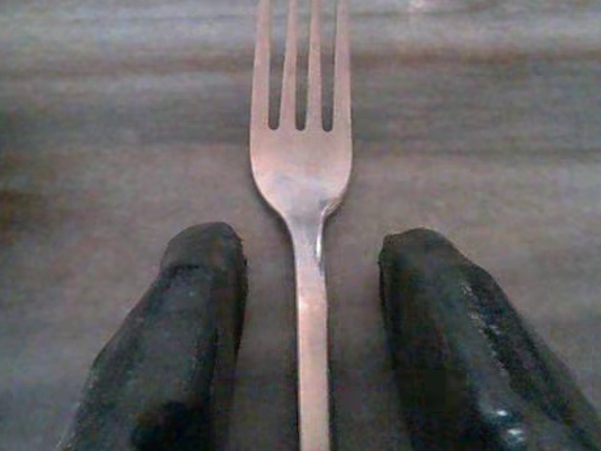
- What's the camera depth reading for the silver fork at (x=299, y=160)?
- 4.5 in
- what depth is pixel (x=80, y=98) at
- 4.6 in
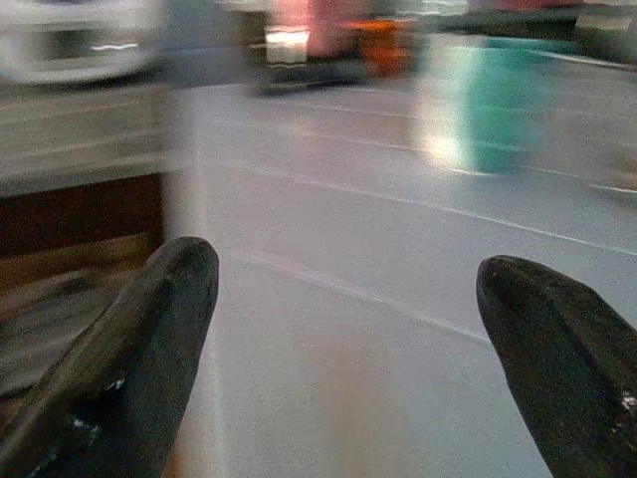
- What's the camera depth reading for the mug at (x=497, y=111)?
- 11.0 in
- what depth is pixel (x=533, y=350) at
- 3.1 in
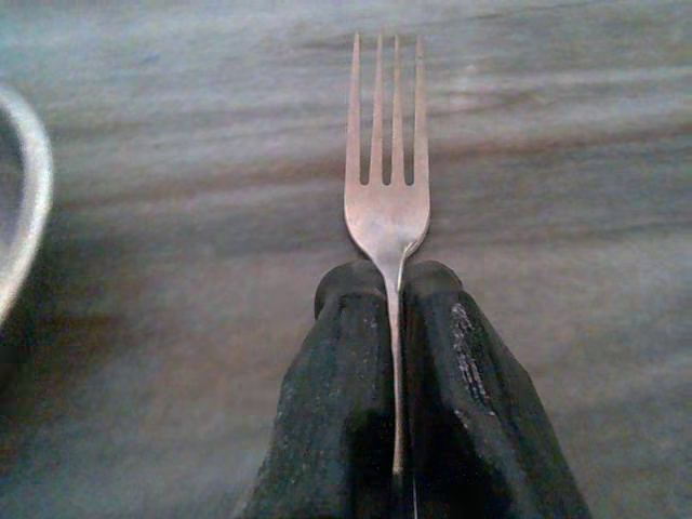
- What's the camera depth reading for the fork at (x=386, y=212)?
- 4.4 in
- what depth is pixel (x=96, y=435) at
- 3.2 in
